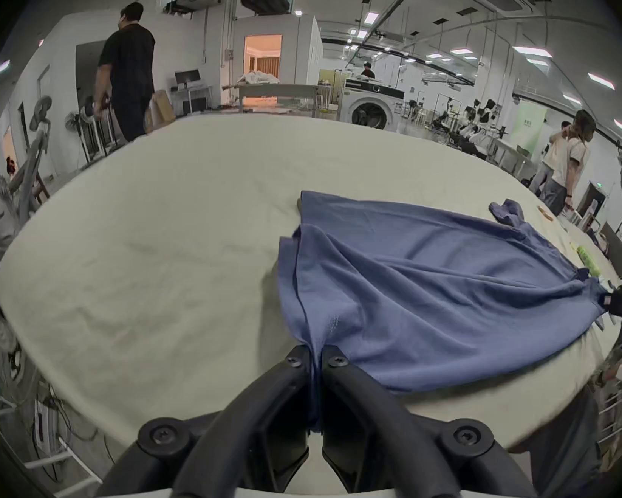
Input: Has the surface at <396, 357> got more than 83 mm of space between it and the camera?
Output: Yep
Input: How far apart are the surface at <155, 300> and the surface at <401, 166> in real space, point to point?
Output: roughly 591 mm
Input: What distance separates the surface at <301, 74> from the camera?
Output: It's roughly 5023 mm from the lens.
